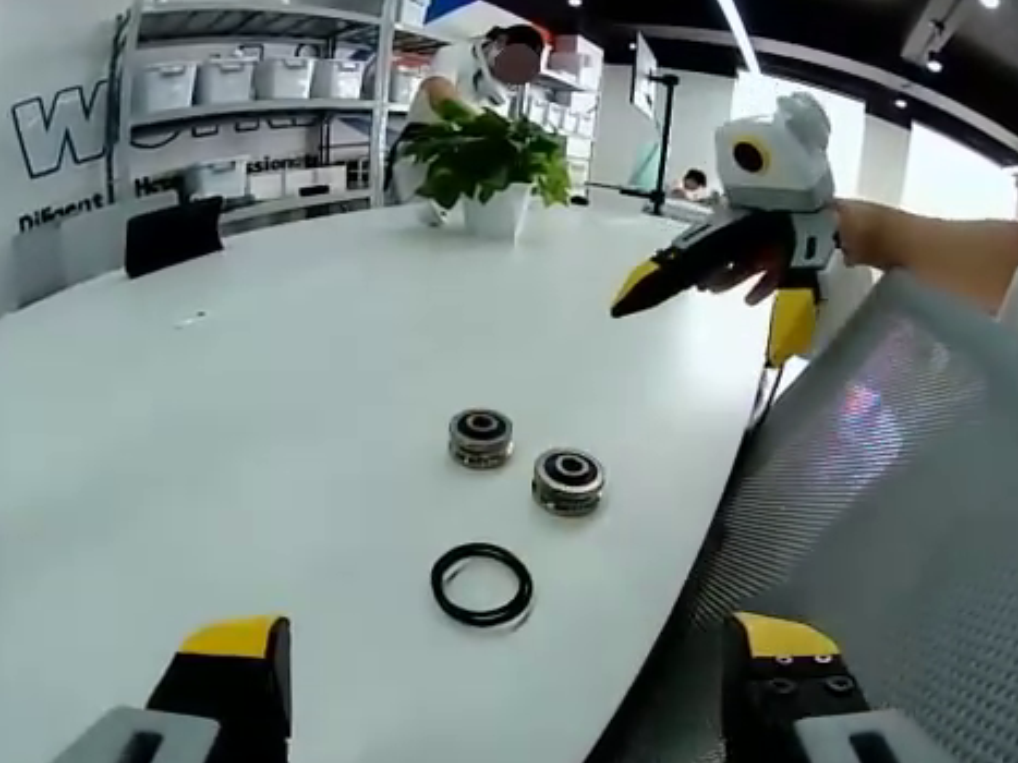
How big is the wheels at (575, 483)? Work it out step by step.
Real size ≈ 4.1 cm
Opposite edges: (532, 483), (604, 483)
Size in the image = 604 - 532 = 72 px
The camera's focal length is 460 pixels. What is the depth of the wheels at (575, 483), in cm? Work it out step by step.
Distance = focal length * real size / size in the image = 460 * 4.1 / 72 = 26.2 cm
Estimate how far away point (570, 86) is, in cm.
384.8
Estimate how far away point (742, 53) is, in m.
3.84
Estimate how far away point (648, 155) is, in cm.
202.5
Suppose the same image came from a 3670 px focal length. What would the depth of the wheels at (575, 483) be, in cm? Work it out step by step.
Distance = focal length * real size / size in the image = 3670 * 4.1 / 72 = 209.0 cm
